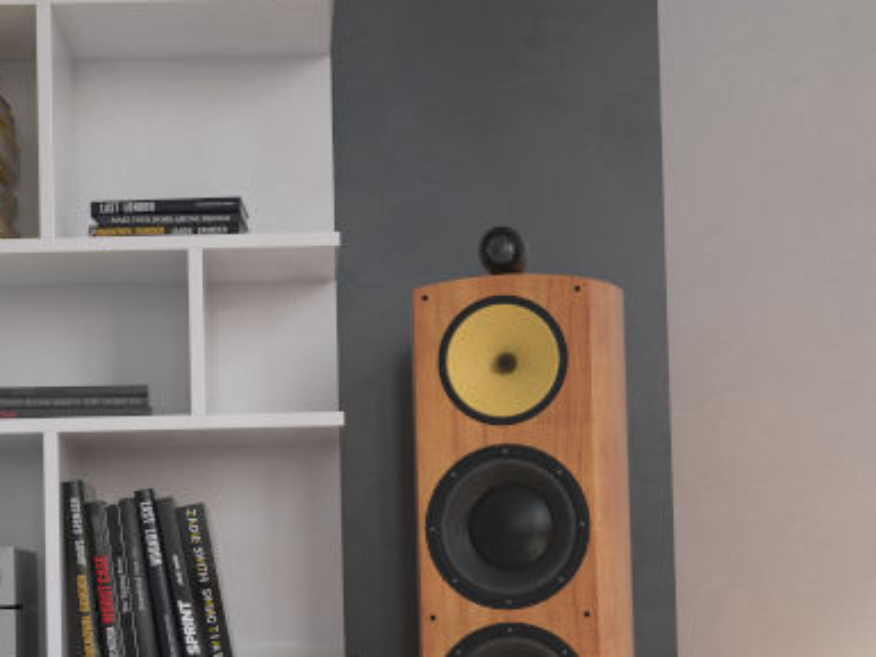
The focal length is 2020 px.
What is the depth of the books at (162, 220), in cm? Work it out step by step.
Endpoints: (96, 220), (246, 220)
Physical span ~ 21.7 cm
Apparent span = 246 - 96 = 150 px
Depth = focal length * physical span / apparent span = 2020 * 21.7 / 150 = 292.2 cm
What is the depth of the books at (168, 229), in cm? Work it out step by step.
Endpoints: (88, 232), (247, 226)
Physical span ~ 23.0 cm
Apparent span = sqrt((247 - 88)**2 + (232 - 226)**2) = 159 px
Depth = focal length * physical span / apparent span = 2020 * 23.0 / 159 = 292.2 cm
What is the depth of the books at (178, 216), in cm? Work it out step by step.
Endpoints: (90, 218), (248, 214)
Physical span ~ 22.9 cm
Apparent span = sqrt((248 - 90)**2 + (218 - 214)**2) = 158 px
Depth = focal length * physical span / apparent span = 2020 * 22.9 / 158 = 292.8 cm
